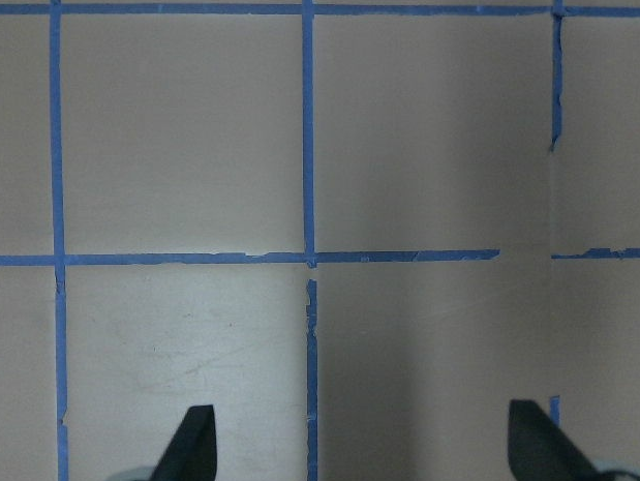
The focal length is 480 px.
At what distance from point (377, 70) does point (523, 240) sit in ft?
0.716

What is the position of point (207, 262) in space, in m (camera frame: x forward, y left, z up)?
(0.463, 0.109, -0.021)

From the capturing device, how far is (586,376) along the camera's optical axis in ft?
1.558

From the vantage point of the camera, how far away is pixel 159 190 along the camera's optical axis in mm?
460

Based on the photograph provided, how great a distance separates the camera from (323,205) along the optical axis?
0.465 metres

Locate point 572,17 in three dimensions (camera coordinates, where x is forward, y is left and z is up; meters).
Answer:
(0.467, -0.247, 0.219)

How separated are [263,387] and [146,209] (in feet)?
0.675

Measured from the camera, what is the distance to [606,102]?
0.470m

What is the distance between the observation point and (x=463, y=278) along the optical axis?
1.540 feet

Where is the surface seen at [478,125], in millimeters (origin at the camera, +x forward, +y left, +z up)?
(467, -154, 112)

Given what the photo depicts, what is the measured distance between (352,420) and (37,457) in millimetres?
306

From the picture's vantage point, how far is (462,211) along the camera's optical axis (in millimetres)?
468

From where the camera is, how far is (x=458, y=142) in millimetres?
467

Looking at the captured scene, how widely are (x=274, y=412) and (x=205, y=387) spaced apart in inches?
2.81

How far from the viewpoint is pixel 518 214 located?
47.0 cm

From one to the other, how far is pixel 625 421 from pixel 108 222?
1.790 feet

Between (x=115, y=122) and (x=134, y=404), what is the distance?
0.272m

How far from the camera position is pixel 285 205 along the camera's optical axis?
1.523 ft
